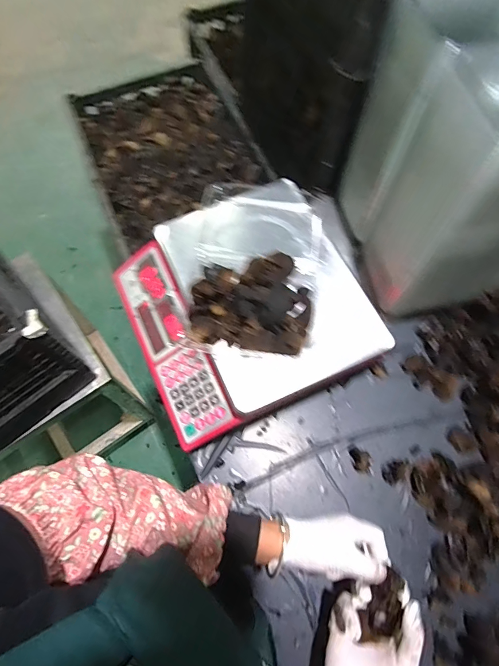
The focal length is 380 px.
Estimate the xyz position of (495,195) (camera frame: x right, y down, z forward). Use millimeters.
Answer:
(243, -135, 387)

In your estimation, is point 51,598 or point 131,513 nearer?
point 51,598

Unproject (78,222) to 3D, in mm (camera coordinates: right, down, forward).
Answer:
(-721, -462, 1579)

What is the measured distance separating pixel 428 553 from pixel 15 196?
1.908 metres

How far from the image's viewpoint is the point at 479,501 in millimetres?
489

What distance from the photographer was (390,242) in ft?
1.776

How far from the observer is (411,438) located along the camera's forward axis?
1.793 ft

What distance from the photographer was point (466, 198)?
15.28 inches

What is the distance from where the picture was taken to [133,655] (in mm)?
202

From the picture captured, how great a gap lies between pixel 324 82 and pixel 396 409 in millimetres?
507

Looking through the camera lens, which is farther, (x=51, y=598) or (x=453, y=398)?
(x=453, y=398)

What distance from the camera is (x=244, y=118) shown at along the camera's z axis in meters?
0.875

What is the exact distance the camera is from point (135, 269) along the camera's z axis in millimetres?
576

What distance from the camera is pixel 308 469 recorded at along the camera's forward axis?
1.715 feet

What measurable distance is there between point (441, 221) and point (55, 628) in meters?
0.471

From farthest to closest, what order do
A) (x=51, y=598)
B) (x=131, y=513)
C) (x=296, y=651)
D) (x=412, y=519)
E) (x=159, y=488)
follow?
(x=412, y=519) > (x=296, y=651) > (x=159, y=488) > (x=131, y=513) > (x=51, y=598)

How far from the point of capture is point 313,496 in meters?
0.511

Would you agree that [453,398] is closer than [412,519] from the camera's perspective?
No

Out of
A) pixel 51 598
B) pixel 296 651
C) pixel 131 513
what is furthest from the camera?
pixel 296 651

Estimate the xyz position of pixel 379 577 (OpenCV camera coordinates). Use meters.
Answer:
(0.130, 0.244, 0.372)

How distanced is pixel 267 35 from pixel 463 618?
94.3 cm

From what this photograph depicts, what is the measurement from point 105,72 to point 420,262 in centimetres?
195.0

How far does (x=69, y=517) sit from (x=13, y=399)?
0.456 metres
